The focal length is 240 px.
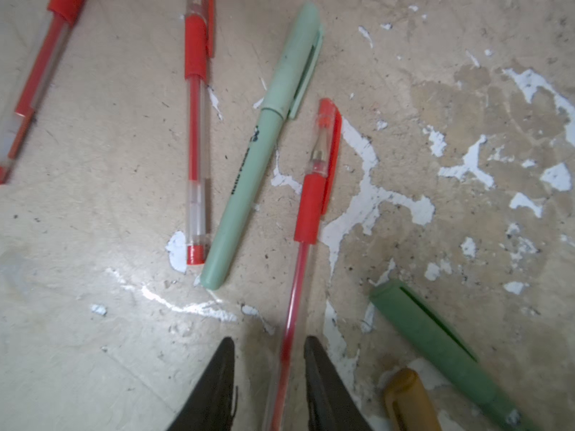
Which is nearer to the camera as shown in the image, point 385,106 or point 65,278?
point 65,278

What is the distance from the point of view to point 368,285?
11.7 cm

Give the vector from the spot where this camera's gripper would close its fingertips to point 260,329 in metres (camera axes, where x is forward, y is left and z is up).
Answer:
(0.014, 0.005, 0.002)

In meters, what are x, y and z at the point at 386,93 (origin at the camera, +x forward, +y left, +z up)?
(0.131, -0.051, 0.059)

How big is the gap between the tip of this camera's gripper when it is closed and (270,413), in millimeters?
30

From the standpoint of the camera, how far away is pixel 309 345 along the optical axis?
0.089 metres

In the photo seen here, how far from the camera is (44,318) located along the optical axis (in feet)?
0.325

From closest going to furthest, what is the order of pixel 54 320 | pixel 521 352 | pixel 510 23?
pixel 54 320 → pixel 521 352 → pixel 510 23

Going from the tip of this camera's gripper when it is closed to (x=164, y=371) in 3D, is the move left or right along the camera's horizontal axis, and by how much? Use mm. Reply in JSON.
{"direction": "left", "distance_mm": 47}

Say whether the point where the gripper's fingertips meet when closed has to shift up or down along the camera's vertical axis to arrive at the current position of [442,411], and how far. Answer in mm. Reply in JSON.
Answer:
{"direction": "down", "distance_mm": 30}

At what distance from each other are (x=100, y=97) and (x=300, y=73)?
10.1 cm

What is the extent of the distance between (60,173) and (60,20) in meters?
0.074

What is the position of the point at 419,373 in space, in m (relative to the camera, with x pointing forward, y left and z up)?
(0.114, -0.059, -0.066)

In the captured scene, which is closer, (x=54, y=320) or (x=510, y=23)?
(x=54, y=320)

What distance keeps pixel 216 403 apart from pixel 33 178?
0.128 m

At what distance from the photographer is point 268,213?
116mm

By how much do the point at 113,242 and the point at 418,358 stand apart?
5.86 inches

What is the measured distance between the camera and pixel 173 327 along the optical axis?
105 mm

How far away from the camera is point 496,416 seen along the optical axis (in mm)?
106

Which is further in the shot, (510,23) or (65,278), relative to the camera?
(510,23)

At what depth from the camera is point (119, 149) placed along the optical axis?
11.2 centimetres

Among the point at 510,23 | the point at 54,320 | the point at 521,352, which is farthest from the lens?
the point at 510,23

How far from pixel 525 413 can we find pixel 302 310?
0.354ft

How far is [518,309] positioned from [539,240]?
3.4 centimetres

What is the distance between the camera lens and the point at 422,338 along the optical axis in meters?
0.105

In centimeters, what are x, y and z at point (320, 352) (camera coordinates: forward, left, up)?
(8.5, -1.1, -4.4)

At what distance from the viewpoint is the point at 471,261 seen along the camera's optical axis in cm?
12.4
